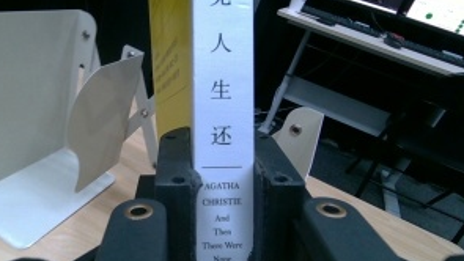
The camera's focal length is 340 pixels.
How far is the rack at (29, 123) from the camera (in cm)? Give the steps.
Actual size ≈ 19.8 cm
Edge pixels: (37, 11), (64, 220)
Size in the image = √((64 - 37)² + (220 - 11)²) = 211 px
Distance = focal length · actual size / size in the image = 340 · 19.8 / 211 = 31.9 cm
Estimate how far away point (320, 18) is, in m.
1.602
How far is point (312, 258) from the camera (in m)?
0.065
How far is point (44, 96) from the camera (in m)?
0.358
